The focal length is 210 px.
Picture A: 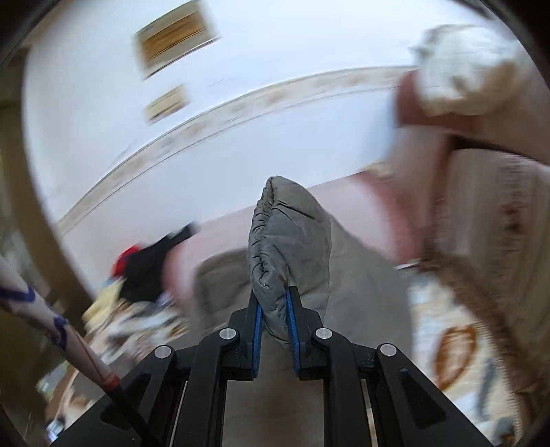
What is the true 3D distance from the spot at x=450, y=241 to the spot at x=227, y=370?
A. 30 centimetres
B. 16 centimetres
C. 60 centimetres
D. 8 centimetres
C
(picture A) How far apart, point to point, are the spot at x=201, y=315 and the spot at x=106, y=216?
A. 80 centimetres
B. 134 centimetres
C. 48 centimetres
A
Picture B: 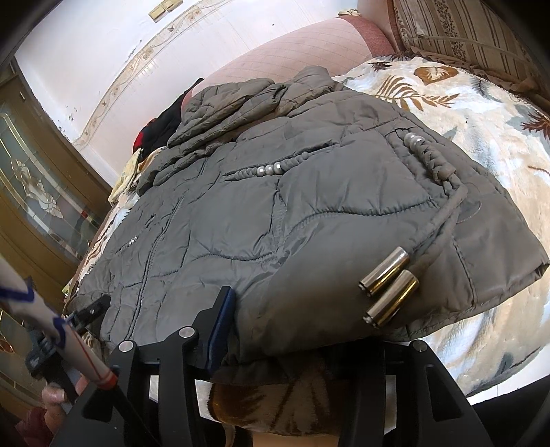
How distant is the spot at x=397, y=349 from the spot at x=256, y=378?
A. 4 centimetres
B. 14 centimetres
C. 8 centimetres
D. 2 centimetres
C
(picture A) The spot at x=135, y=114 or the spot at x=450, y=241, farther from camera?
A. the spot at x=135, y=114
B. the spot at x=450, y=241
A
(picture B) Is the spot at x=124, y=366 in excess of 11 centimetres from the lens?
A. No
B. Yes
A
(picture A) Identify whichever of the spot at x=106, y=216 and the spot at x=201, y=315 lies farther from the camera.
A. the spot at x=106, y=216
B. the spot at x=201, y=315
A
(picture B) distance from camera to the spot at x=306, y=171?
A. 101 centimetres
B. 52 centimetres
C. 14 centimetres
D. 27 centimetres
C
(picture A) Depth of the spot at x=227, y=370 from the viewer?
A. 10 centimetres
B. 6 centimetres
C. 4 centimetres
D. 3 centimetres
B
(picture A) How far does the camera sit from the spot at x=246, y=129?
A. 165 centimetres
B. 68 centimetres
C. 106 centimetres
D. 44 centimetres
B
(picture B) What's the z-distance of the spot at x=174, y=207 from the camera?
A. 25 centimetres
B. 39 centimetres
A
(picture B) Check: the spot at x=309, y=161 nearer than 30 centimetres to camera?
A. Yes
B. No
A
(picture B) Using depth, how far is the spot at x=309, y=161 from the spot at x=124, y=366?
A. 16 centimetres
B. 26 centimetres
A
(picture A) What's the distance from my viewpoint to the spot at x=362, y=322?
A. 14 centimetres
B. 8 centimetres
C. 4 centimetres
A
